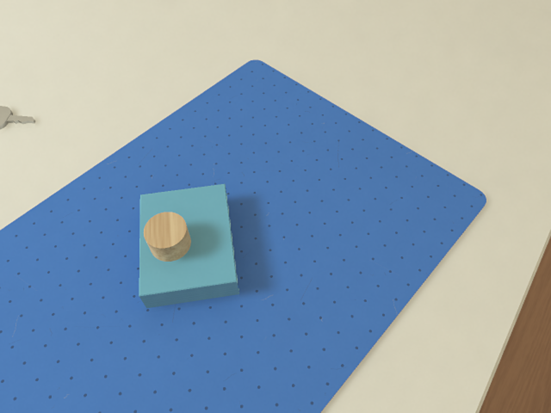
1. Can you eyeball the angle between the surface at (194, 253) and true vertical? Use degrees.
90 deg
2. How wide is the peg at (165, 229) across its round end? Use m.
0.024 meters
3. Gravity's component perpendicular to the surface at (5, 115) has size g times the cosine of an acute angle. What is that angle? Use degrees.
3 deg
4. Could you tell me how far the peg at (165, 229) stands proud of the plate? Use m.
0.016 meters
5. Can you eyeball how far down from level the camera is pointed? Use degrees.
56 deg
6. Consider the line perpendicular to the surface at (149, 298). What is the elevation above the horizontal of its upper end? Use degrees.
1 deg
